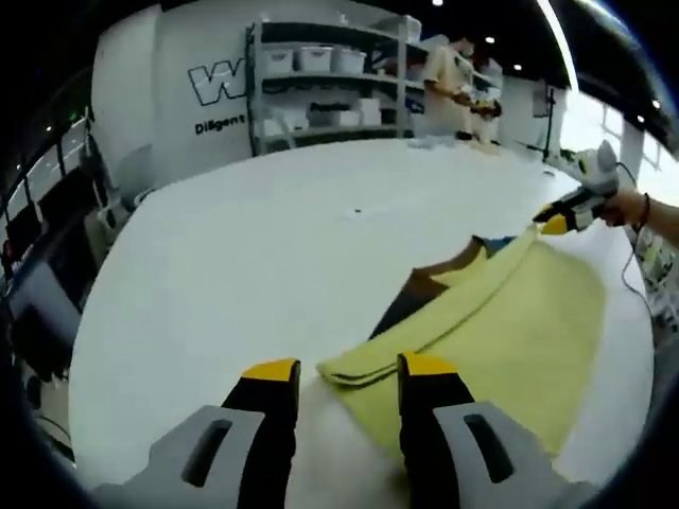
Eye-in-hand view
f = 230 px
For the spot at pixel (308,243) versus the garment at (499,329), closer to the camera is the garment at (499,329).
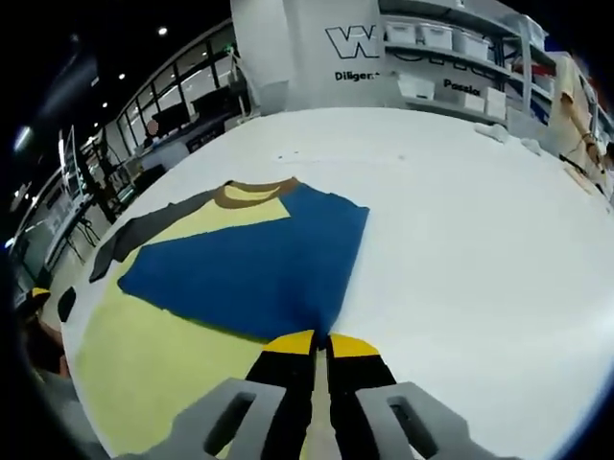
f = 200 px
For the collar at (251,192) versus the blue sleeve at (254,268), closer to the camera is the blue sleeve.
